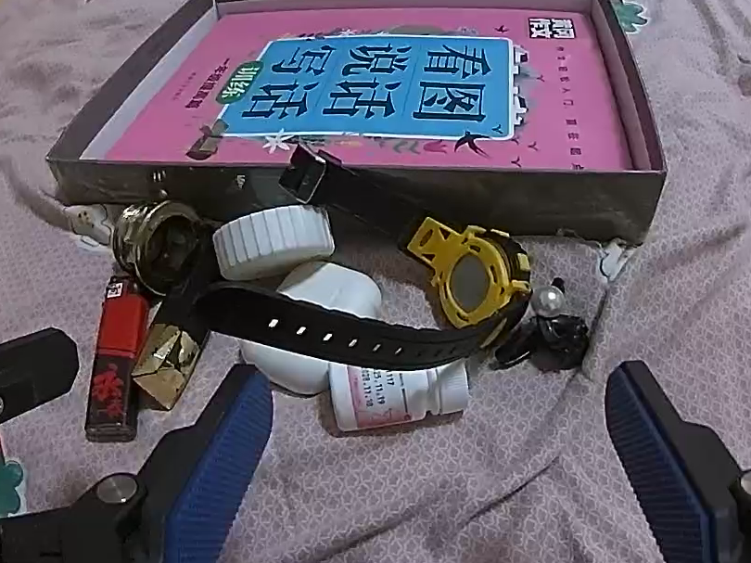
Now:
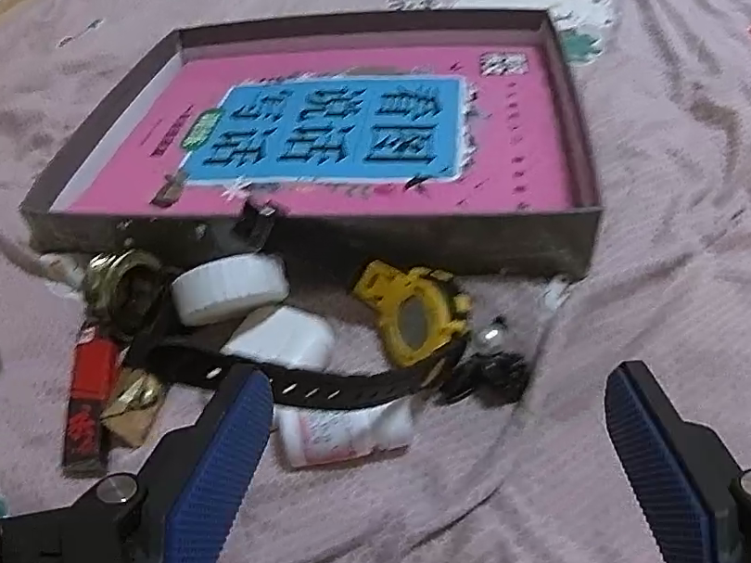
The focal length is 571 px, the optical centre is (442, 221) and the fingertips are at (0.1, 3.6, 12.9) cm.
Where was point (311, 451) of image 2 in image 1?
[363, 414]
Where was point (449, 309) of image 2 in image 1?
[510, 267]
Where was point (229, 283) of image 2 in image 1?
[275, 234]
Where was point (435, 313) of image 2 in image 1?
[495, 271]
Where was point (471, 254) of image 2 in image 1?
[527, 214]
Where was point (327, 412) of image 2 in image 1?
[383, 371]
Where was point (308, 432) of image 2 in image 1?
[360, 393]
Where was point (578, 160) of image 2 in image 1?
[634, 123]
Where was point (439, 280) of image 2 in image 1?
[497, 238]
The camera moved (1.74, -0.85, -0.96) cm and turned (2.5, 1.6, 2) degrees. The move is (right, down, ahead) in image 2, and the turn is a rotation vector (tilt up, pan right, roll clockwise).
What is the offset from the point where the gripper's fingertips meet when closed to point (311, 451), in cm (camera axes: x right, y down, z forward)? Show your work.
In image 1: (363, 414)
Lens distortion: too large to triangulate
Estimated depth: about 18.9 cm
Right of the camera: about -4.7 cm
Down from the camera: about 8.2 cm
Offset = (right, down, depth) - fingertips = (-4.7, 8.2, 18.9) - (0.1, 3.6, 12.9) = (-4.8, 4.6, 6.0) cm
Is that point where the fingertips would close? no
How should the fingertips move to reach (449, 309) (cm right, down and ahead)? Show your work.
In image 1: (510, 267)
Lens distortion: small
Without the rotation = (510, 267) rotated by (-2.5, -1.6, -2) degrees = (496, 290)
Disparity in x = 496 - 449 = 47 px
Pixels from centre = 496 - 442 = 54 px
Depth = (focal length * move right - pixels from centre * move ahead) / disparity = (571 * 1.74 - 54 * (-0.96)) / 47 = (993.54 - (-51.84)) / 47 = 1045.38 / 47 = 22.2 cm
Right of the camera = (x - centre x) * depth / focal length = (449 - 442) * 22.2 / 571 = 0.3 cm
Down from the camera = (y - centre y) * depth / focal length = (309 - 221) * 22.2 / 571 = 3.4 cm
Offset = (right, down, depth) - fingertips = (0.3, 3.4, 22.2) - (0.1, 3.6, 12.9) = (0.2, -0.2, 9.3) cm
Is that point where the fingertips would close? no
